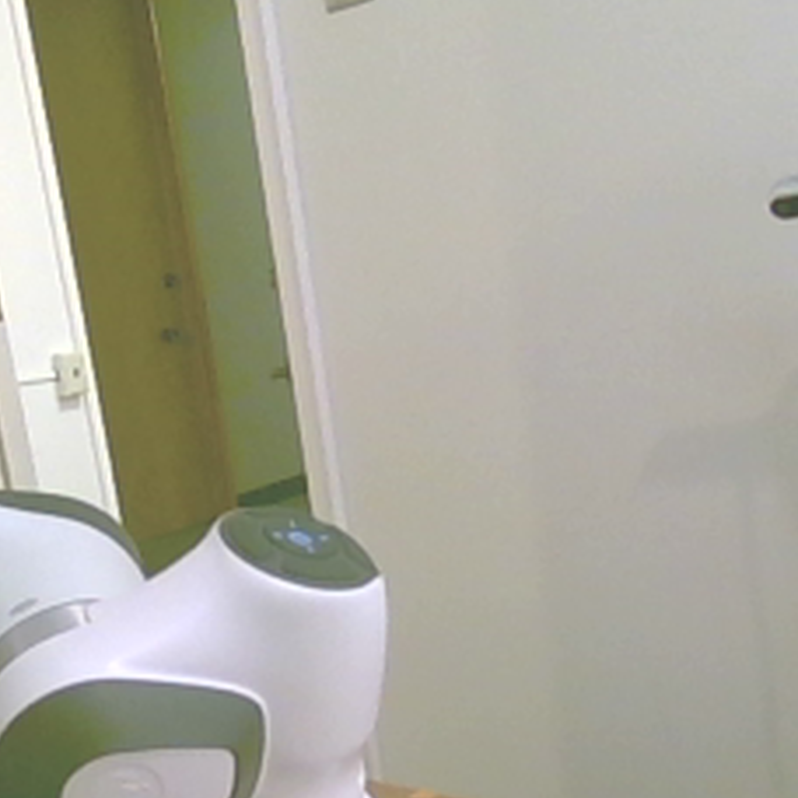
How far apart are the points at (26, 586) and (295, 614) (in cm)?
11.8
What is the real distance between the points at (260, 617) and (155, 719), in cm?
5.7
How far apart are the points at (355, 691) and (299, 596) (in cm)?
5.5
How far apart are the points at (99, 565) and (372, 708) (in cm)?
13.3
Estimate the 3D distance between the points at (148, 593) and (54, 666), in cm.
4.9
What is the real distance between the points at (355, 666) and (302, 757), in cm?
4.6
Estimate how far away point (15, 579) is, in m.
0.58
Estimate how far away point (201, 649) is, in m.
0.54
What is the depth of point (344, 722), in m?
0.58
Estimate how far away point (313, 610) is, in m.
0.55
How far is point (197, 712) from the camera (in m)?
0.54
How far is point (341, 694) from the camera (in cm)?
57.2
